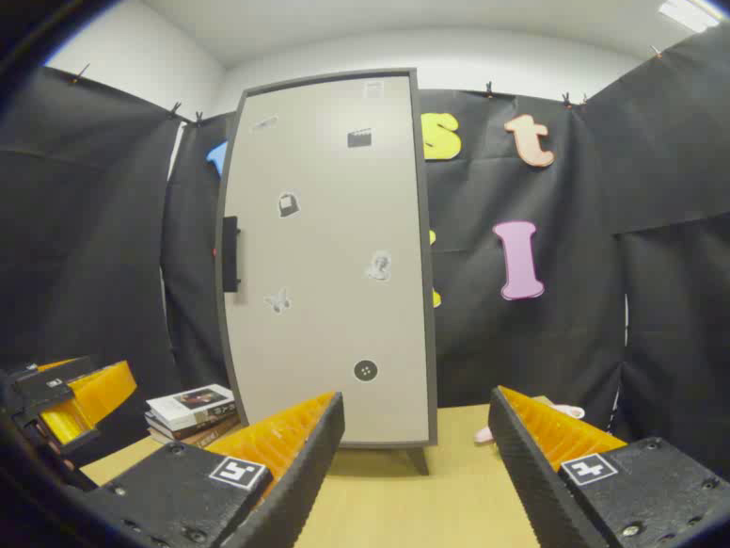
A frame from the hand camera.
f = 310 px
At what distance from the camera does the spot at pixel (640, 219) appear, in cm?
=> Depth: 74.7 cm.
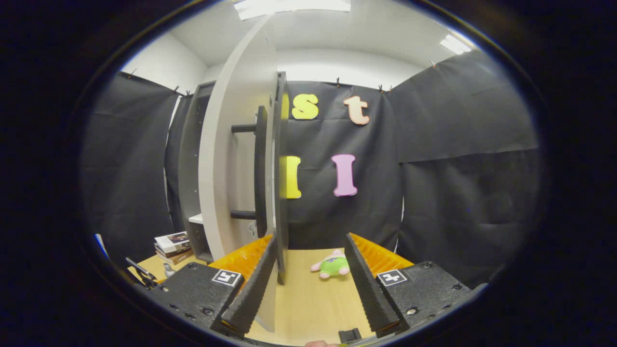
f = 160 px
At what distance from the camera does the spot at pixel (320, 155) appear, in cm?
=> Depth: 108.1 cm.
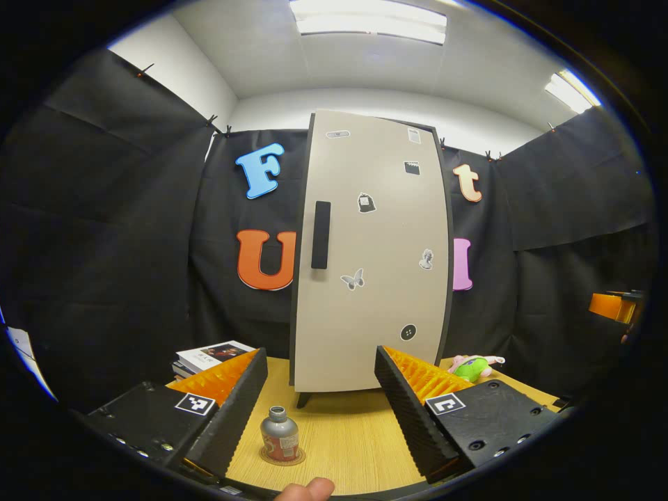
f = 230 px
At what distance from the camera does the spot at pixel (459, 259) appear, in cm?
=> Depth: 100.2 cm.
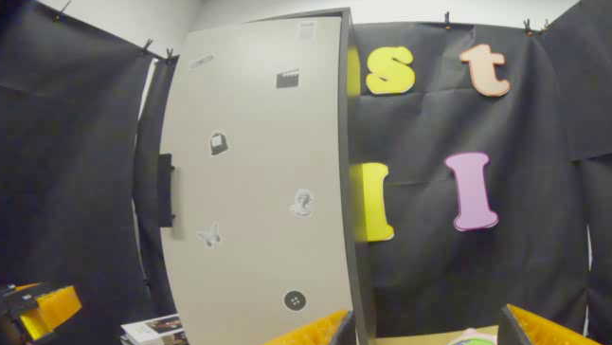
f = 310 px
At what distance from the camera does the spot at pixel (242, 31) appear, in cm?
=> Depth: 68.2 cm.
